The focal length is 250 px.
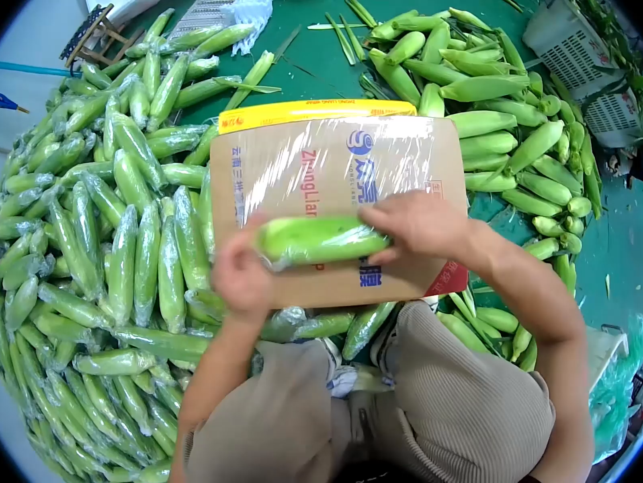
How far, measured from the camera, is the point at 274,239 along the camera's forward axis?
30.9 centimetres

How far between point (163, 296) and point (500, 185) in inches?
31.43

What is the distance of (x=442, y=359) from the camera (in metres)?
0.258

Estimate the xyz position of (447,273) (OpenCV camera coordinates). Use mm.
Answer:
(211, 54, 372)

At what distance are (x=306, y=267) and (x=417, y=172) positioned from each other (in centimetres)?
23.0

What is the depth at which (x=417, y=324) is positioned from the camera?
34.9 centimetres

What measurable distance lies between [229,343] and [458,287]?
0.370 metres

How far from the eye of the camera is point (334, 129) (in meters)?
0.360

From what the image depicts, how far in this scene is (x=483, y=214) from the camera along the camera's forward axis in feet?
1.790

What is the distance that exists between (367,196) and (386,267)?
0.369ft

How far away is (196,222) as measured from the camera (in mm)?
430

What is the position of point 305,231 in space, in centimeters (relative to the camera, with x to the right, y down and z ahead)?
(-2.1, -1.3, 31.2)

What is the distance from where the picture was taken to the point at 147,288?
384 millimetres

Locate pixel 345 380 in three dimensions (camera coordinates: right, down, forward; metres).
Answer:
(0.055, 0.327, 0.514)

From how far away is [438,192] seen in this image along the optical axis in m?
0.359

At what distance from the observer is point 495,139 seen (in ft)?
1.456

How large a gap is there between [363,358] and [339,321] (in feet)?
0.558
